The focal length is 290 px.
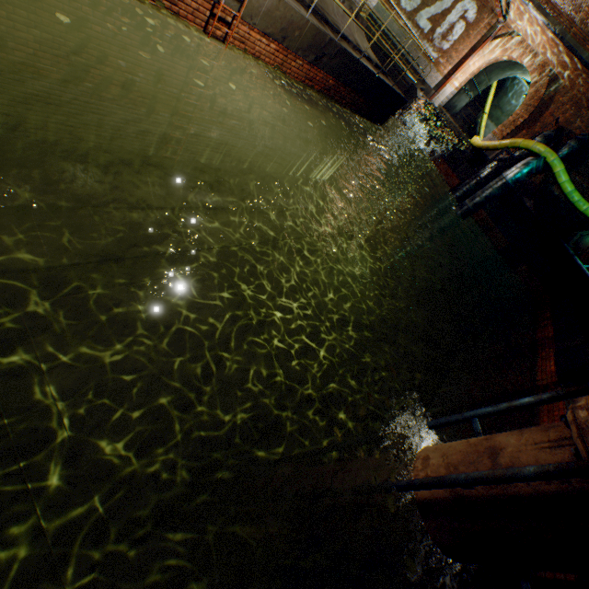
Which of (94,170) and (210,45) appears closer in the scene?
(210,45)

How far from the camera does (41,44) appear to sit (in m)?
4.64

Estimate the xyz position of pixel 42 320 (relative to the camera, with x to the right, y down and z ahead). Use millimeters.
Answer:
(-4510, 470, 5277)

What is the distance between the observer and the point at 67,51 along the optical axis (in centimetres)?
488

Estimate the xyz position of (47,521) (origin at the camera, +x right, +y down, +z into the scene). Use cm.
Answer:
(-342, 314, 407)

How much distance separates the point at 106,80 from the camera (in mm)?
5539

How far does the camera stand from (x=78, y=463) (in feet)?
15.0

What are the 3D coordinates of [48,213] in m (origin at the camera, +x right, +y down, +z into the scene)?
(-4.91, -1.62, 5.88)

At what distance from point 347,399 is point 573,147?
14.9 meters

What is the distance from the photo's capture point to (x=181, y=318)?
7.01 metres

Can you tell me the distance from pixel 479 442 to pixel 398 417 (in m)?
6.53

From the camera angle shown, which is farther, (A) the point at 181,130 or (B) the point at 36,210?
(A) the point at 181,130

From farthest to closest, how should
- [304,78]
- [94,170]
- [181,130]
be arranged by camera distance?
[304,78] → [181,130] → [94,170]

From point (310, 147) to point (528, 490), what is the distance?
11060 mm

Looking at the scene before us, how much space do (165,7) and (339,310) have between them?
9.01 metres

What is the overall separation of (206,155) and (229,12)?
136 inches

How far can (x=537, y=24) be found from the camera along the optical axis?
1235cm

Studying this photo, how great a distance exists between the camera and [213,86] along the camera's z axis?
22.1 ft

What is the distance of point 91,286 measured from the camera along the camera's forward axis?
5.98 meters

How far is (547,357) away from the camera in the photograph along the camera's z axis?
8.22m

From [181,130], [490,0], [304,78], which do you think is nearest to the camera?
[181,130]

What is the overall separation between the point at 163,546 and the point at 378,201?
57.1 ft

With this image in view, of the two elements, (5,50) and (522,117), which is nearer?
(5,50)
